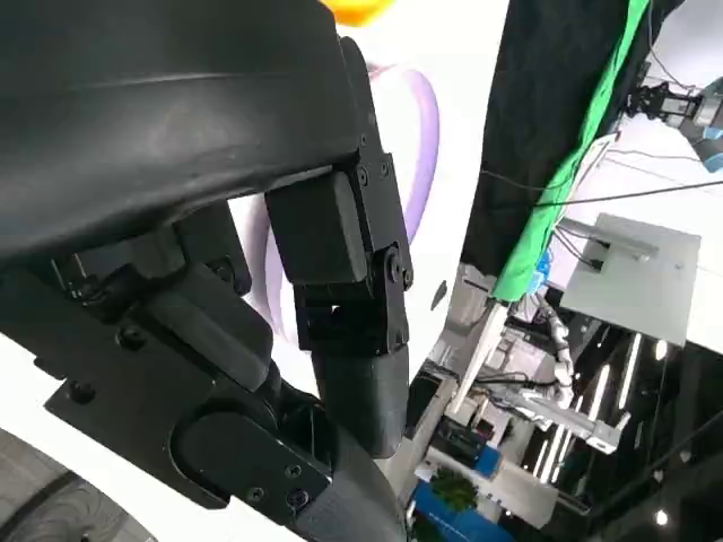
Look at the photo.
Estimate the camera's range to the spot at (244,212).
Roughly 0.210 m.
